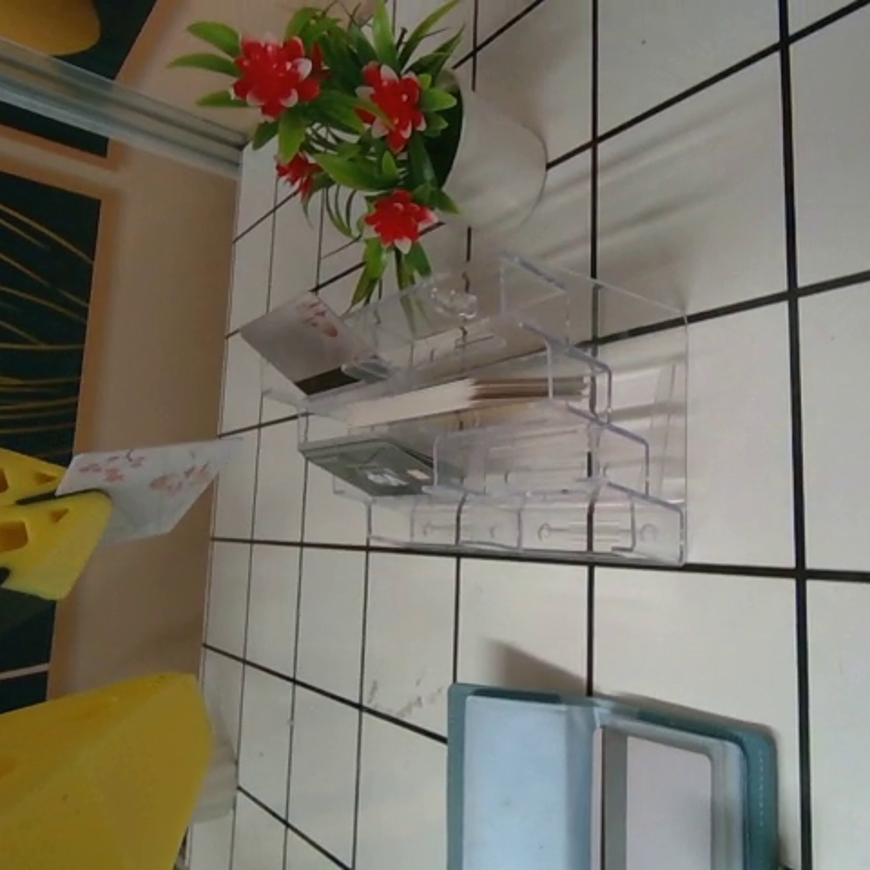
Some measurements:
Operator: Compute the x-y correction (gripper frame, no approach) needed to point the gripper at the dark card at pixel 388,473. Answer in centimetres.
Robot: Left 7.7 centimetres / down 9.9 centimetres
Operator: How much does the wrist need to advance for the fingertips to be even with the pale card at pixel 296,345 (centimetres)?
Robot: 25.4 centimetres
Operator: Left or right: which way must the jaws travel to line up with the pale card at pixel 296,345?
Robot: Left
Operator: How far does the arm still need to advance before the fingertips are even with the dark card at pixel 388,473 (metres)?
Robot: 0.241 metres
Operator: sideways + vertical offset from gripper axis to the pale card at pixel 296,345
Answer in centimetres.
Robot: Left 11.8 centimetres / down 3.7 centimetres
